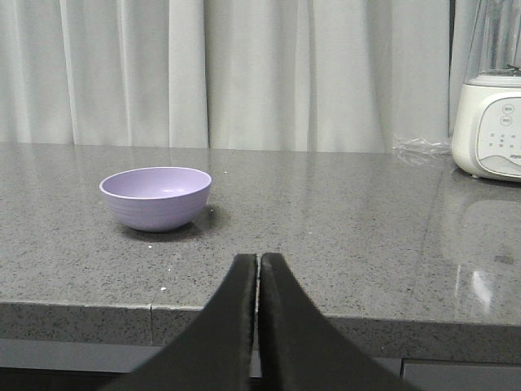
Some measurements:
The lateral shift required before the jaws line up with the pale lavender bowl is 5 inches left.
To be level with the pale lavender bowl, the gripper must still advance 12 inches.
